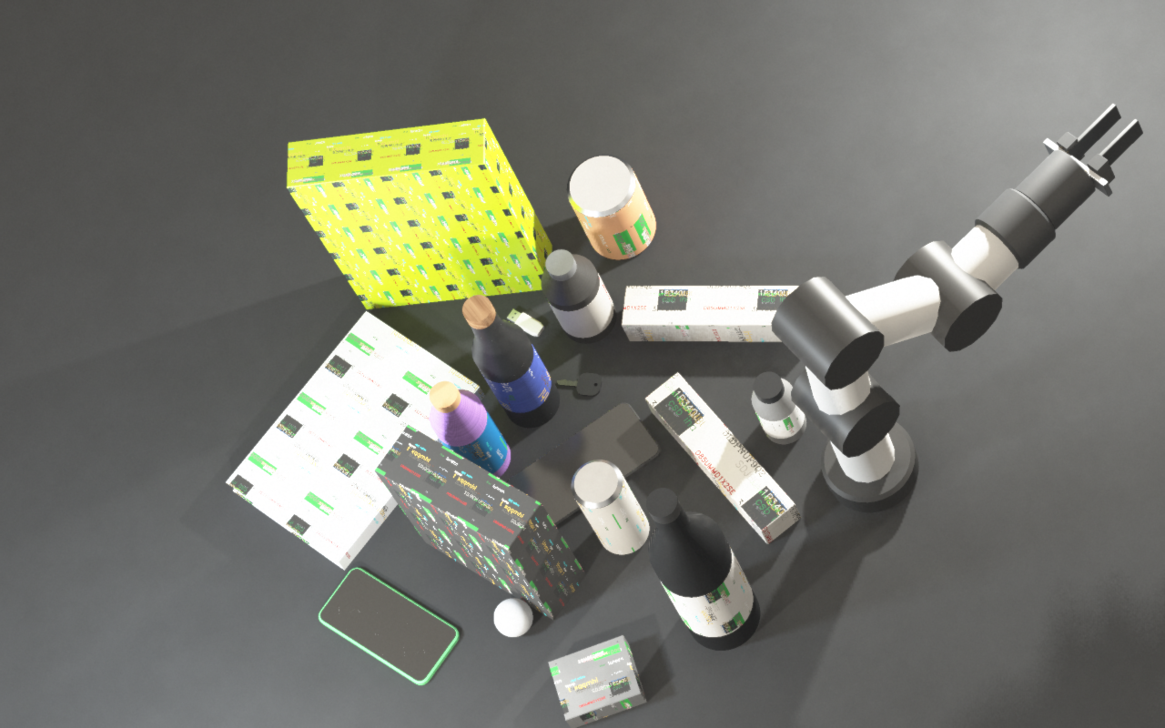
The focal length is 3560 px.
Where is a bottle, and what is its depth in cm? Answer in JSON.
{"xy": [777, 409], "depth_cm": 361.3}
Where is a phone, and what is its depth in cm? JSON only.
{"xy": [389, 626], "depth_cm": 368.8}
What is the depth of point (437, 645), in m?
3.667
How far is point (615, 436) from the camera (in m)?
3.720
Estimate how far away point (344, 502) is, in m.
3.743
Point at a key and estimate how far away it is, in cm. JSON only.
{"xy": [585, 384], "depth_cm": 375.9}
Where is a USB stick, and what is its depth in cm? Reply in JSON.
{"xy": [526, 323], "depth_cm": 380.1}
